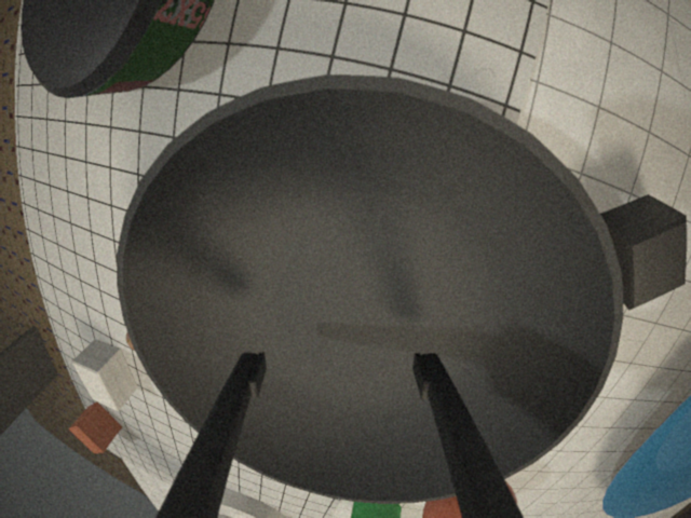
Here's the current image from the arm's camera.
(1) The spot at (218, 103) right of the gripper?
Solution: No.
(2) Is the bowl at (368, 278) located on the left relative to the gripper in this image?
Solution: No.
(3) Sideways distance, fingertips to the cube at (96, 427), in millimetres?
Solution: Something like 211mm left.
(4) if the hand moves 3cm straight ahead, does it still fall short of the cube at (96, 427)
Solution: Yes.
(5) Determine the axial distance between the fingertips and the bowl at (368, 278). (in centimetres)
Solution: That'd be 1.6cm.
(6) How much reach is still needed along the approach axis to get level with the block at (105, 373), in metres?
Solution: Something like 0.038m.
